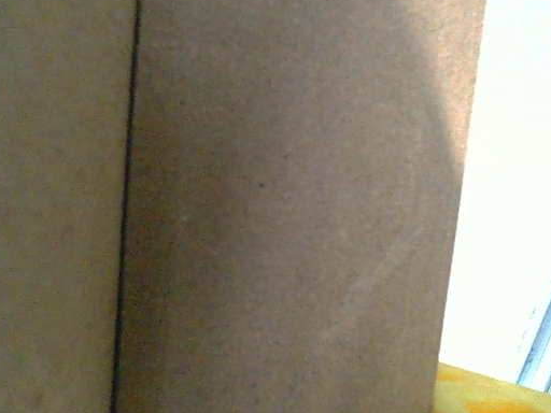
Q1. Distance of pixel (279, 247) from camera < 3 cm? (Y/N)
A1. N

